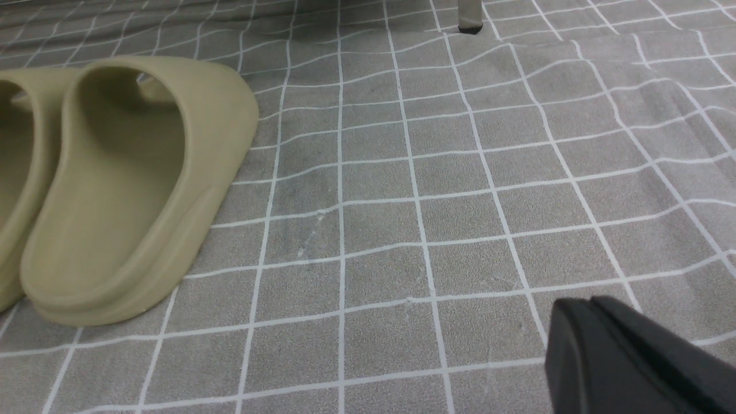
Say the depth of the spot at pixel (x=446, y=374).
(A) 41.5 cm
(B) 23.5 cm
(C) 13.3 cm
B
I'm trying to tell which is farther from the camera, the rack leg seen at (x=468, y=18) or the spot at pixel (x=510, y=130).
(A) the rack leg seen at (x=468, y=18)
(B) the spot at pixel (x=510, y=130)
A
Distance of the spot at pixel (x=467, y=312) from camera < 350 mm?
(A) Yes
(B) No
A
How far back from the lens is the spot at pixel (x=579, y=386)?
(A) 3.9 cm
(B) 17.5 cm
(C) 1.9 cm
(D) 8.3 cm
D
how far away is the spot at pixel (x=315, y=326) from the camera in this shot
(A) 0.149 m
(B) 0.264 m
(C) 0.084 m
B
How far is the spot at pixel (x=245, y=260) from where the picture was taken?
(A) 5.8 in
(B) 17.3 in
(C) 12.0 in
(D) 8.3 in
C
